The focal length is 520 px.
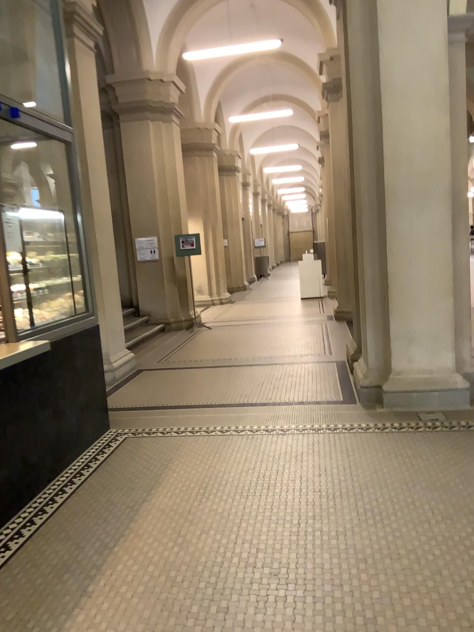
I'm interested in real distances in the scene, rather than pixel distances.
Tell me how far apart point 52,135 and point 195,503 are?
2.81 meters

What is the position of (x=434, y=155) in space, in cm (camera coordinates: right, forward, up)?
(162, 431, 130)

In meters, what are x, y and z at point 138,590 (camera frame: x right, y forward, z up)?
(-0.44, 2.33, -1.22)

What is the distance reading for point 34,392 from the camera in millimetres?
3379

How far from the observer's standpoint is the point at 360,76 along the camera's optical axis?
4508 millimetres

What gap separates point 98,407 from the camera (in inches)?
175

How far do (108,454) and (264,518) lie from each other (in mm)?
1567

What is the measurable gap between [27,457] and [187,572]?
4.50 feet

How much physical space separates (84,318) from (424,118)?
322cm

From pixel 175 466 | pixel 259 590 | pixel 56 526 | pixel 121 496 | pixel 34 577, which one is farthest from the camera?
pixel 175 466

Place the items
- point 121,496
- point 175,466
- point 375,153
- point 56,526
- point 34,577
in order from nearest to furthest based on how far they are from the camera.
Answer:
point 34,577 → point 56,526 → point 121,496 → point 175,466 → point 375,153

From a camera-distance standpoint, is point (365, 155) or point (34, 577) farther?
point (365, 155)

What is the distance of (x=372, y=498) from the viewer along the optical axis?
9.74ft

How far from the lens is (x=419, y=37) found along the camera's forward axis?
166 inches

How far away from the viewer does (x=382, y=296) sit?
4543 millimetres

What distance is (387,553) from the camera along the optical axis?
2449 millimetres

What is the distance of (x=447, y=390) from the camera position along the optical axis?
14.8 feet

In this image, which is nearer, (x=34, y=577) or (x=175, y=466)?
(x=34, y=577)

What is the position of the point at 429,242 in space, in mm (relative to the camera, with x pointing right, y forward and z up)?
(1610, 4406, 607)

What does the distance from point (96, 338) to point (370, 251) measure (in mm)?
2465

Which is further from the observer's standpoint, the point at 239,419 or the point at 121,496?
the point at 239,419

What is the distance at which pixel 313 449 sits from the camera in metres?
3.75

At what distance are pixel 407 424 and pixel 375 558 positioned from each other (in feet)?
6.06
